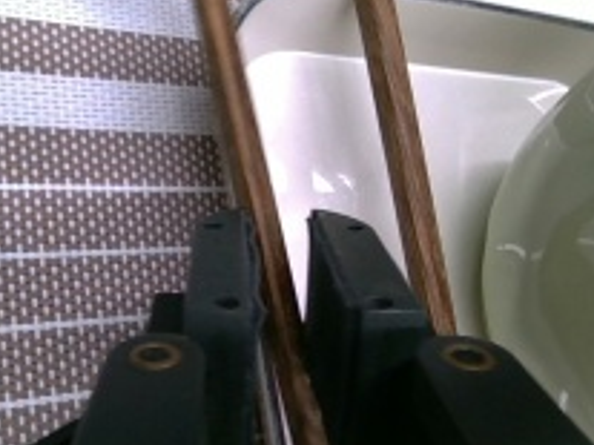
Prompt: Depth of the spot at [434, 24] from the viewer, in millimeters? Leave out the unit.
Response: 159

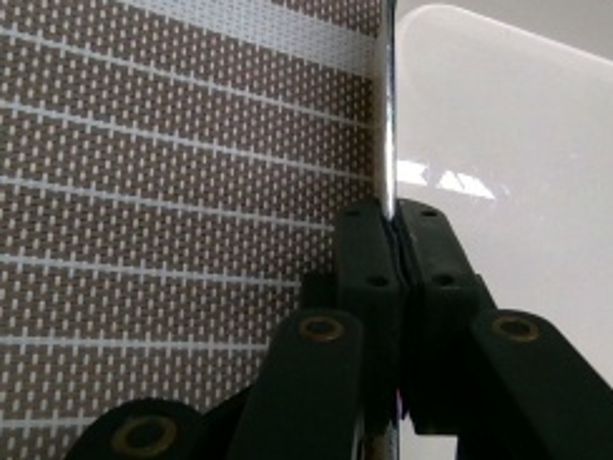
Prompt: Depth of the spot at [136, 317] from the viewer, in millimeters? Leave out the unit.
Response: 95

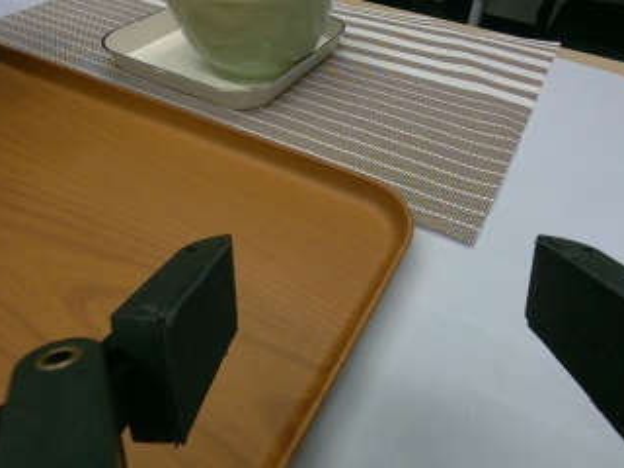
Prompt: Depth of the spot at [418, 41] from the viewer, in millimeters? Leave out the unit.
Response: 368

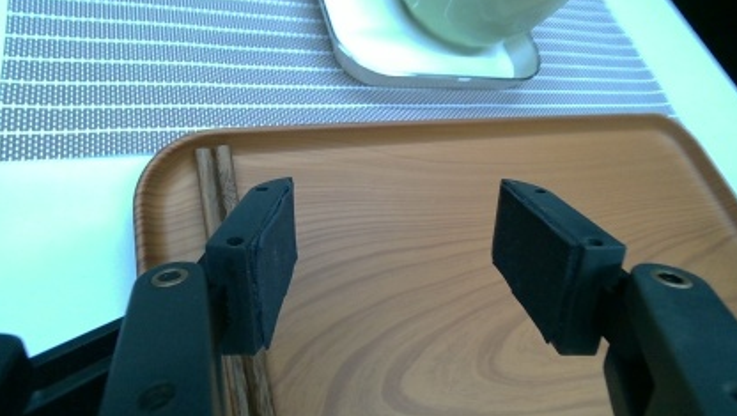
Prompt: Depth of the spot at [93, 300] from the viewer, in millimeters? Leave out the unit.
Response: 136

